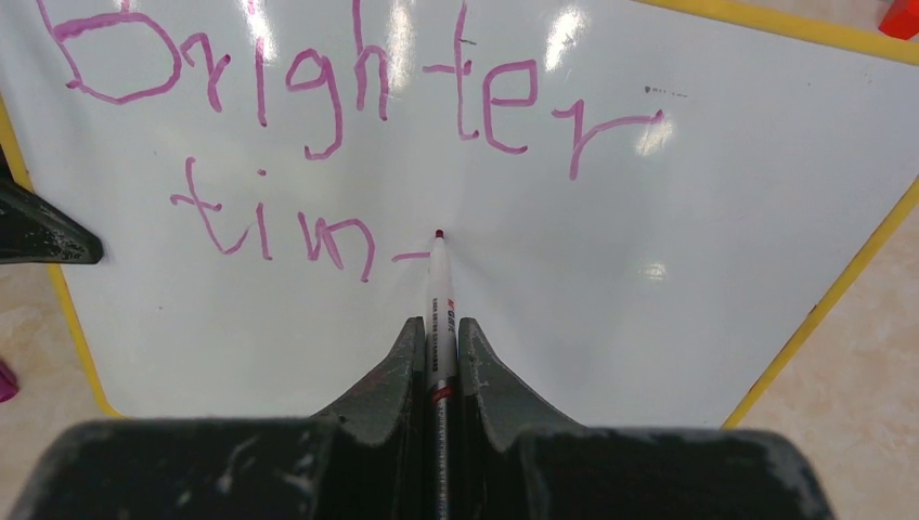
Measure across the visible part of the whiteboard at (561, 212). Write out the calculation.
True span ≈ 33.4 cm
Edge pixels: (67, 212), (887, 212)
Span in pixels = 887 - 67 = 820 px
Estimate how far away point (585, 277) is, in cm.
20.3
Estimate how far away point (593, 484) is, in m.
0.03
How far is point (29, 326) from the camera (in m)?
0.32
